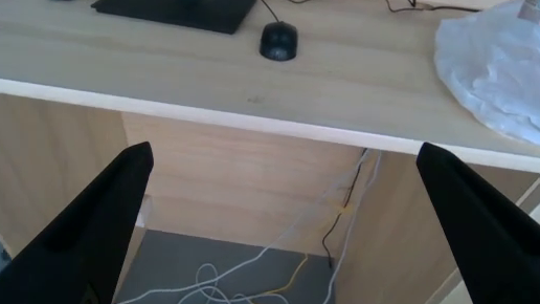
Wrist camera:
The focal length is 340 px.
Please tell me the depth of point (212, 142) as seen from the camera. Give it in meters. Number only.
0.938
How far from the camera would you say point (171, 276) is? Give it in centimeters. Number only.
113.4
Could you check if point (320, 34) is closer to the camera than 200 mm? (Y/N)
N
